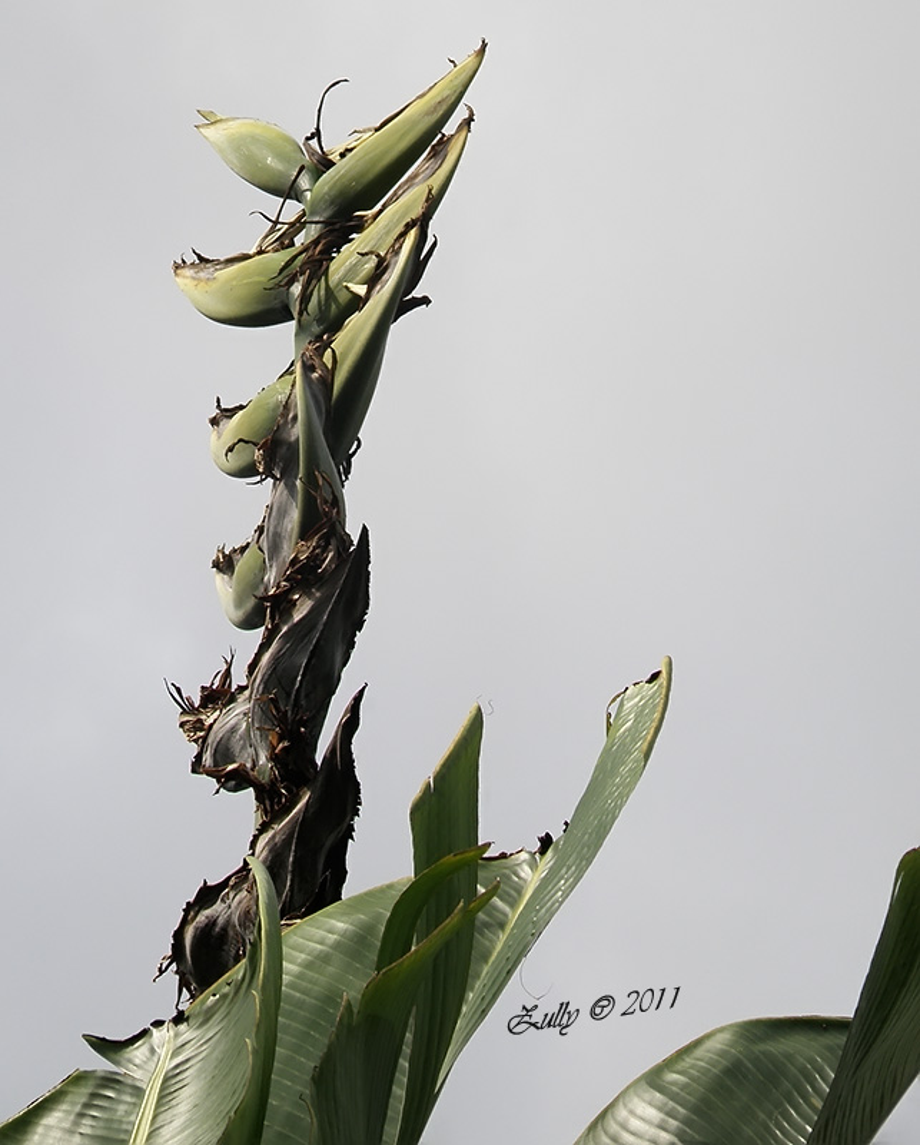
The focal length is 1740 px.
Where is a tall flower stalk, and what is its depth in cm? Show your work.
Location: (301, 465)
Edges: (215, 981), (351, 136)
Size in pixels = √((351 − 215)² + (981 − 136)²) = 856 px
Physical size ≈ 117.5 cm
Distance = focal length × physical size ÷ size in pixels = 1740 × 117.5 ÷ 856 = 238.8 cm
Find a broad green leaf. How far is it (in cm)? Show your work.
Location: (561, 859)
Edges: (438, 1082), (670, 661)
Size in pixels = √((670 − 438)² + (1082 − 661)²) = 481 px
Physical size ≈ 50.9 cm
Distance = focal length × physical size ÷ size in pixels = 1740 × 50.9 ÷ 481 = 184.1 cm
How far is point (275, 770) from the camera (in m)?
2.188
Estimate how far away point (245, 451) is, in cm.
251.4
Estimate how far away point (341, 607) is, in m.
2.241
